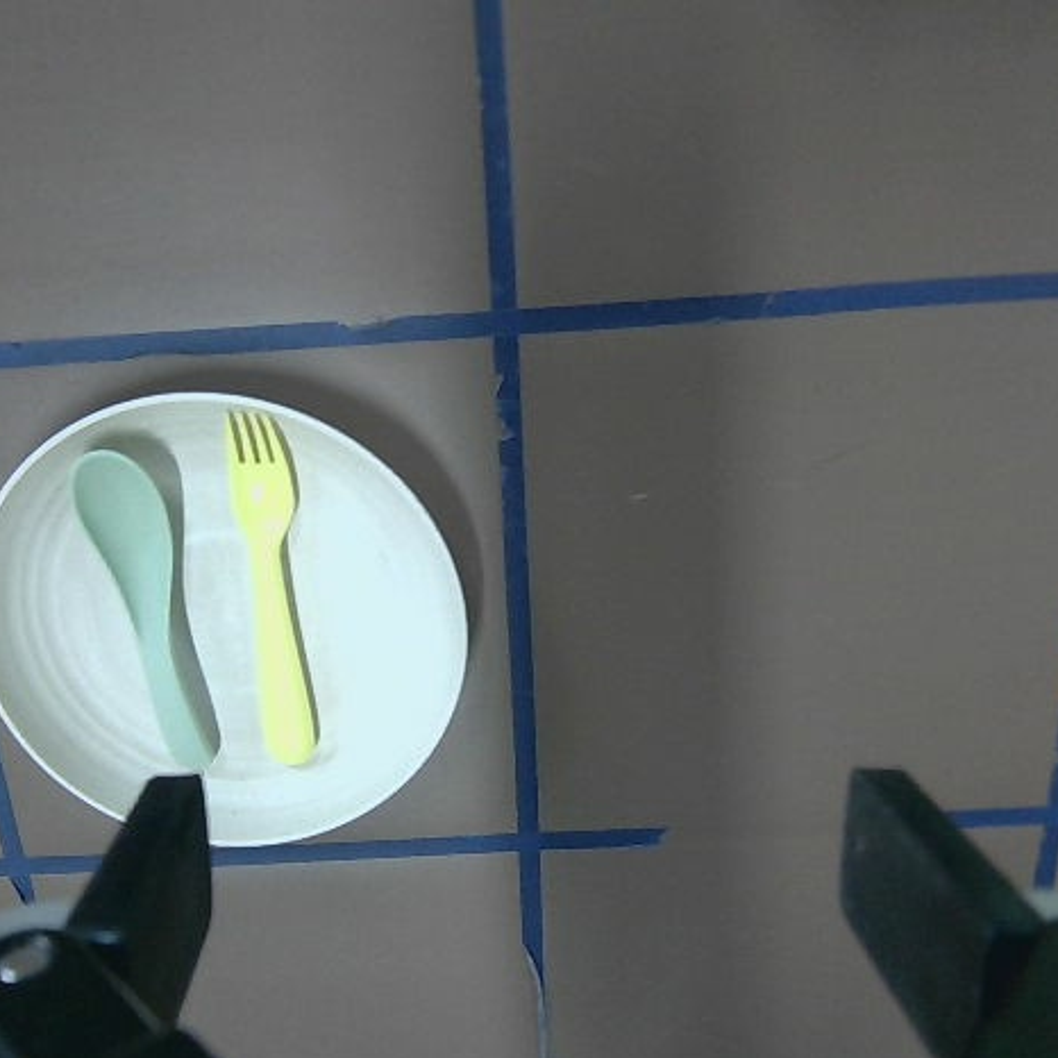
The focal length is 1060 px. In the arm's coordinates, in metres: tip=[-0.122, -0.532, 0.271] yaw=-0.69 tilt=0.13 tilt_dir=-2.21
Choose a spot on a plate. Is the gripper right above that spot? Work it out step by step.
Plate: at (375, 580)
Where the gripper would land: (486, 411)
Error right in the picture: about -0.046 m
Error up in the picture: about -0.069 m
Picture right, in the arm's axes = (cos(yaw), sin(yaw)) = (cos(-0.69), sin(-0.69)) = (0.771, -0.637)
Picture up, in the arm's axes = (-sin(yaw), cos(yaw)) = (0.637, 0.771)
Move = error right * picture right + error up * picture up = -0.046 * (0.771, -0.637) + (-0.069) * (0.637, 0.771) = (-0.079, -0.024) m
New position = tip + move = (-0.122, -0.532) + (-0.079, -0.024) = (-0.201, -0.556) m
Distance to move = sqrt((-0.079)^2 + (-0.024)^2) = 0.083 m
Lined up (within 0.02 m)? 0.083 >= 0.02, so no
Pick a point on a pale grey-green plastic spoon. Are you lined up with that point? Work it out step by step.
Pale grey-green plastic spoon: at (119, 500)
Where the gripper would land: (486, 411)
Error right in the picture: about -0.147 m
Error up in the picture: about -0.032 m
Picture right, in the arm's axes = (cos(yaw), sin(yaw)) = (cos(-0.69), sin(-0.69)) = (0.771, -0.637)
Picture up, in the arm's axes = (-sin(yaw), cos(yaw)) = (0.637, 0.771)
Move = error right * picture right + error up * picture up = -0.147 * (0.771, -0.637) + (-0.032) * (0.637, 0.771) = (-0.134, 0.069) m
New position = tip + move = (-0.122, -0.532) + (-0.134, 0.069) = (-0.256, -0.463) m
Distance to move = sqrt((-0.134)^2 + 0.069^2) = 0.151 m
Lined up (within 0.02 m)? 0.151 >= 0.02, so no
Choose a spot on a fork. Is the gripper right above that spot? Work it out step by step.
Fork: at (259, 464)
Where the gripper would land: (486, 411)
Error right in the picture: about -0.089 m
Error up in the picture: about -0.016 m
Picture right, in the arm's axes = (cos(yaw), sin(yaw)) = (cos(-0.69), sin(-0.69)) = (0.771, -0.637)
Picture up, in the arm's axes = (-sin(yaw), cos(yaw)) = (0.637, 0.771)
Move = error right * picture right + error up * picture up = -0.089 * (0.771, -0.637) + (-0.016) * (0.637, 0.771) = (-0.079, 0.044) m
New position = tip + move = (-0.122, -0.532) + (-0.079, 0.044) = (-0.201, -0.488) m
Distance to move = sqrt((-0.079)^2 + 0.044^2) = 0.090 m
Lined up (within 0.02 m)? 0.090 >= 0.02, so no
